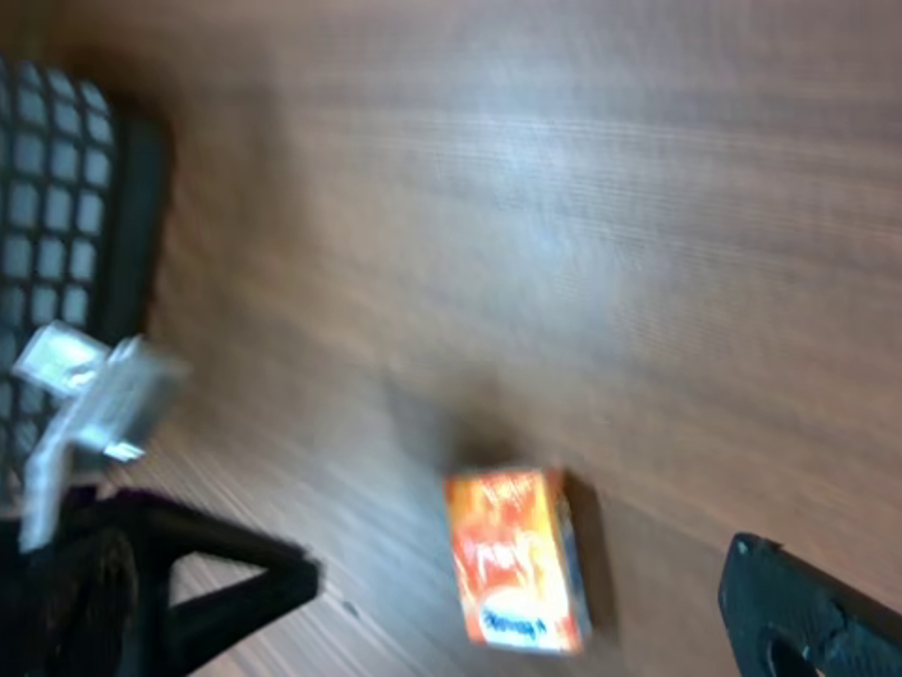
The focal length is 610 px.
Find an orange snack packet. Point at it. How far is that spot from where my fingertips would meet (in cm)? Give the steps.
Where the fingertips would meet: pixel (427, 561), depth: about 9.5 cm
Orange snack packet: pixel (512, 525), depth: about 25.4 cm
Forward = object depth - fingertip depth = 25.4 - 9.5 = 15.9 cm
Right of the fingertips: about 3.5 cm
Down from the fingertips: about 4.4 cm
Straight-line distance = sqrt(forward^2 + right^2 + down^2) = sqrt(15.9^2 + 3.5^2 + 4.4^2) = 16.9 cm
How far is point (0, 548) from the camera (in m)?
0.207
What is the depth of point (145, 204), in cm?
46.9
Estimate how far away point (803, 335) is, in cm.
21.4
